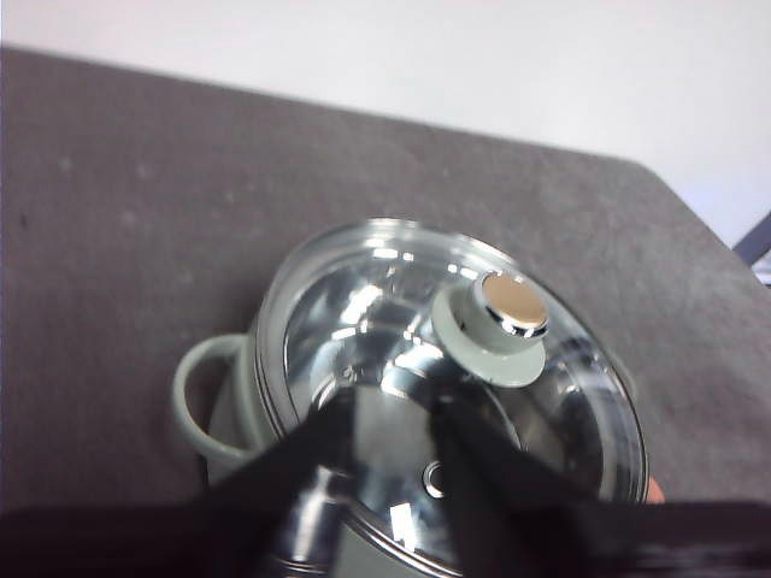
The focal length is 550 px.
Tell me how much farther the gripper must advance to line up with the lid. Measure in millimeters. Answer: 250 millimeters.
